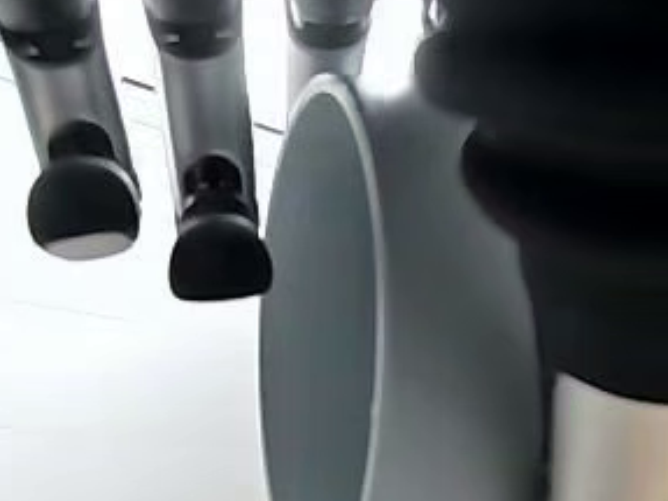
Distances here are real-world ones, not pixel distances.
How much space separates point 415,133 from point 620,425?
45 millimetres

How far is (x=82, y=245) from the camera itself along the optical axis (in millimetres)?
129

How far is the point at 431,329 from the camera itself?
0.096 metres

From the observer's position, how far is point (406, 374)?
9.6cm

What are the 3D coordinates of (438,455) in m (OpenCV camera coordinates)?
(0.014, 0.028, 0.098)

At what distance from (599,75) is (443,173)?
4.2 centimetres

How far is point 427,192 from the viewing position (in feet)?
0.320

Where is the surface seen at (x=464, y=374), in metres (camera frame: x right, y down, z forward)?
(0.017, 0.017, 0.097)

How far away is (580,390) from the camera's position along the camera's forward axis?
7.8 centimetres

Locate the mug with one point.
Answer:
(368, 380)

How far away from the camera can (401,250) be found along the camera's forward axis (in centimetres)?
9.6

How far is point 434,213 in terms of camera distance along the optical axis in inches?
3.81

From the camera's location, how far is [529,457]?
0.101 meters
